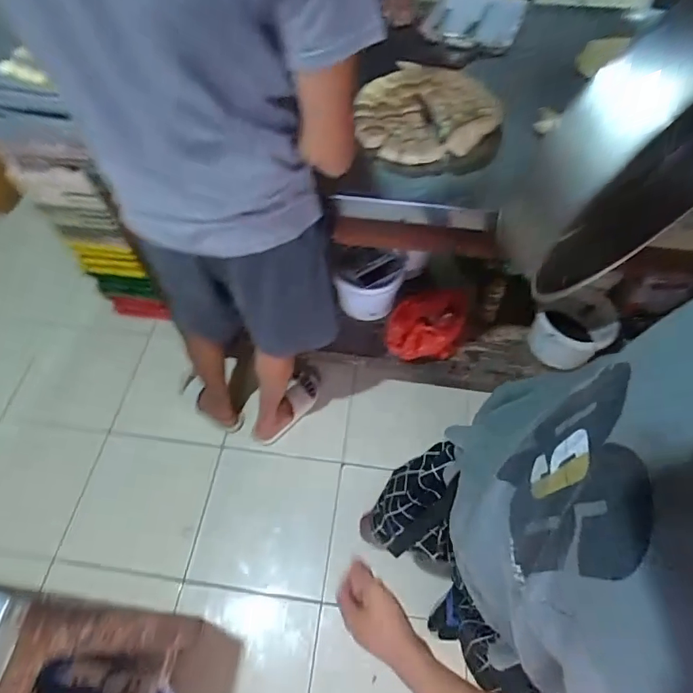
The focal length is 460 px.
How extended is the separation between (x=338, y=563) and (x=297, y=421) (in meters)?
0.462

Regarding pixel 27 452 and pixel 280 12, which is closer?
pixel 280 12

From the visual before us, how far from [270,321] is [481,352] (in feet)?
2.426

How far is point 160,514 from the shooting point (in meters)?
1.433

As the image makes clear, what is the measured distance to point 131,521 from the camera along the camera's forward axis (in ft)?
4.621

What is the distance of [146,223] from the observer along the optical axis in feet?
2.491

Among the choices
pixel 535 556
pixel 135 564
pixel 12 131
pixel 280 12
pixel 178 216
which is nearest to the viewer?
pixel 535 556

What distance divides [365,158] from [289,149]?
0.338 metres

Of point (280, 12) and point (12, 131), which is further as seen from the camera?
point (12, 131)

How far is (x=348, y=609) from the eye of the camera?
547 millimetres

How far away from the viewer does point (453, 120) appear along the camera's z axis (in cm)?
102.9

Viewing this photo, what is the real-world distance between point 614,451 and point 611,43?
4.427 ft

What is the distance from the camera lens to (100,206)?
51.67 inches

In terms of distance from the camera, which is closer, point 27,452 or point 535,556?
point 535,556

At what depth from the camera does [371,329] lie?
149.2cm

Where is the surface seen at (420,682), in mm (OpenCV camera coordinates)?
(73, 329, 454)

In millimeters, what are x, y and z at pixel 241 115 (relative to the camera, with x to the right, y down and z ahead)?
(-139, -307, 615)

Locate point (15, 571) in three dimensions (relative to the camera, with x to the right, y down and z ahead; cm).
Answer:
(-97.6, 66.5, 136.9)

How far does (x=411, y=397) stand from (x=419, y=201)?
2.999 feet

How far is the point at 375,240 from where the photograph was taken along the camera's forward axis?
1021 millimetres

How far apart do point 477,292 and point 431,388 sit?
439mm

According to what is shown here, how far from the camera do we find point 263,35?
50.9cm

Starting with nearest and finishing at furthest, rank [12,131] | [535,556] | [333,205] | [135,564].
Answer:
[535,556]
[333,205]
[12,131]
[135,564]
